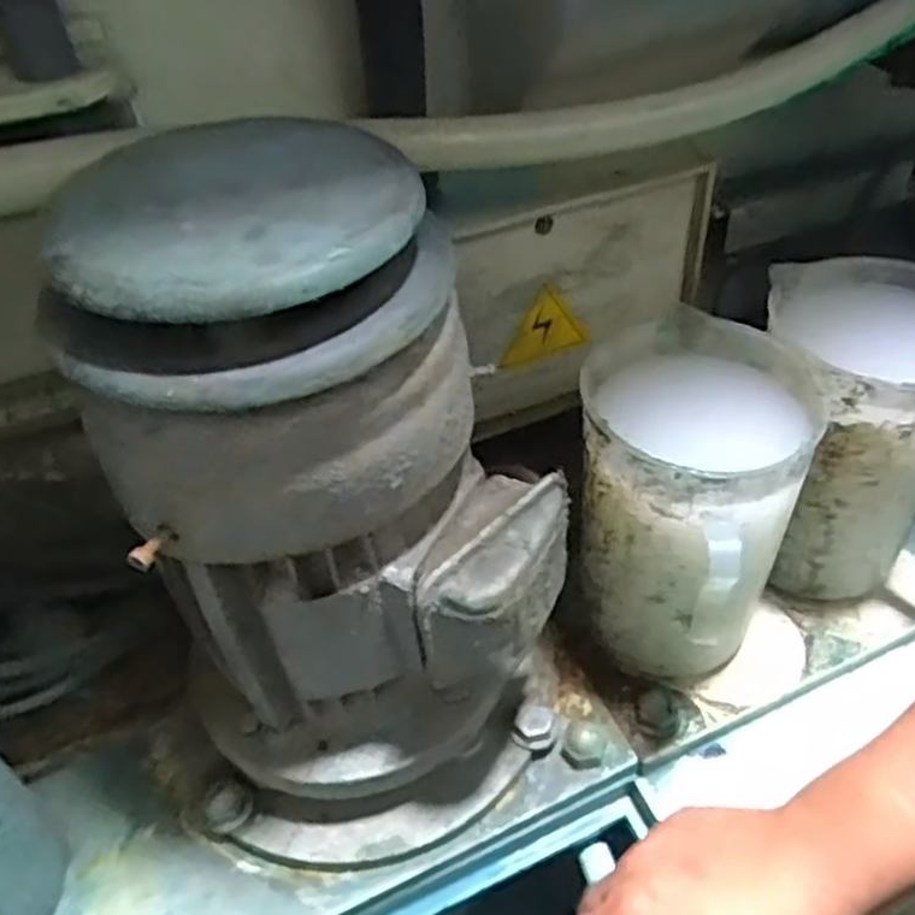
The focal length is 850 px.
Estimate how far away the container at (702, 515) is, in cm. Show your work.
Edge pixels: (691, 307), (691, 680)
True span ≈ 22.7 cm
Span in pixels = 680 - 307 = 373 px
Depth = focal length · true span / span in pixels = 850 · 22.7 / 373 = 51.7 cm
